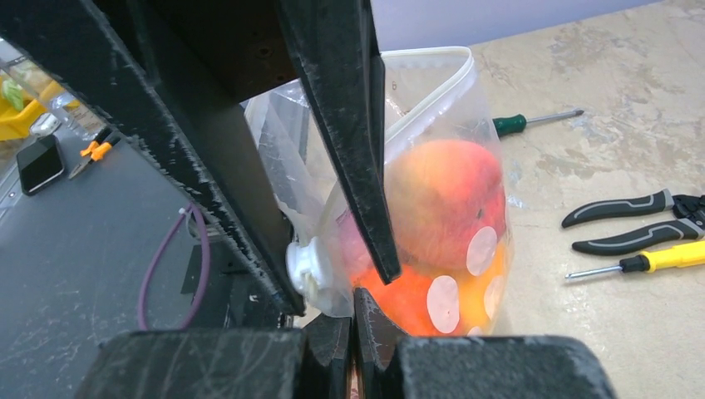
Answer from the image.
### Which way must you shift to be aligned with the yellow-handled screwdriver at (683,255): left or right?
right

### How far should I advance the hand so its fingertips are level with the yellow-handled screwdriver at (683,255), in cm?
10.8 centimetres

